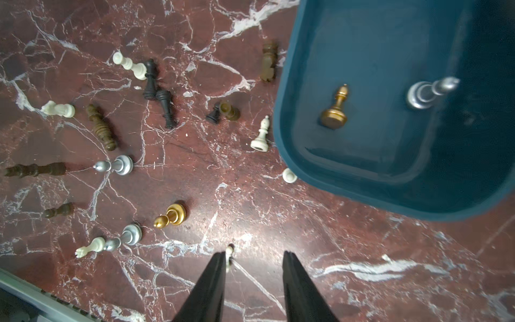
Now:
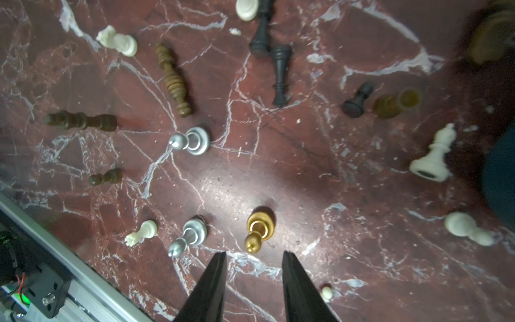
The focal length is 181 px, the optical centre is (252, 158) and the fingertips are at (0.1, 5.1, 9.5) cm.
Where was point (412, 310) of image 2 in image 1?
[284, 245]
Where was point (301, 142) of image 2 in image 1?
[191, 148]
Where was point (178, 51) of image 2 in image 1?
[104, 107]
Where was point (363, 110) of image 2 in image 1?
[219, 119]
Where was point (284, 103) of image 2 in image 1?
[173, 126]
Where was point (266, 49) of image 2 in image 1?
[153, 95]
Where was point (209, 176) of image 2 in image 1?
[137, 188]
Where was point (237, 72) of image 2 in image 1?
[143, 112]
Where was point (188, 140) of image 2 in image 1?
[111, 164]
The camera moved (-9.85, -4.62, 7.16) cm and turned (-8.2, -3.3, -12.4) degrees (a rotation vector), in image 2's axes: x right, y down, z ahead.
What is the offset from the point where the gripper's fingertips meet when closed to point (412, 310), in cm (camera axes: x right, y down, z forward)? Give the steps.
In image 1: (284, 245)
Lens distortion: small
With the camera's turn undone = (284, 245) rotated by (8.2, 3.3, 12.4) degrees = (277, 221)
Shift in x = 277 - 412 = -135 px
Pixels from centre = 277 - 252 = 25 px
Depth = (focal length · move right - pixels from centre · move ahead) / shift = (181 · (-9.85) - 25 · 7.16) / (-135) = (-1782.85 - 179) / (-135) = -1961.85 / (-135) = 14.5 cm
Right of the camera ≈ 12.8 cm
Down from the camera ≈ 11.4 cm
From the fingertips = (right, down, depth) - fingertips = (12.8, 11.4, 14.5) - (0.1, 5.1, 9.5) = (12.7, 6.3, 5.0) cm
Would the fingertips close on that exact spot? no
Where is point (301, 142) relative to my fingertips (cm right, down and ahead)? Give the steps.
In image 1: (191, 148)
Lens distortion: small
With the camera's turn undone = (191, 148) rotated by (8.2, 3.3, 12.4) degrees = (207, 110)
Shift in x = 207 - 301 = -94 px
Pixels from centre = 207 - 252 = -45 px
Depth = (focal length · move right - pixels from centre · move ahead) / shift = (181 · (-9.85) - (-45) · 7.16) / (-94) = (-1782.85 - (-322.2)) / (-94) = -1460.65 / (-94) = 15.5 cm
Right of the camera ≈ 4.2 cm
Down from the camera ≈ -1.2 cm
From the fingertips = (right, down, depth) - fingertips = (4.2, -1.2, 15.5) - (0.1, 5.1, 9.5) = (4.1, -6.3, 6.0) cm
Would the fingertips close on that exact spot? no
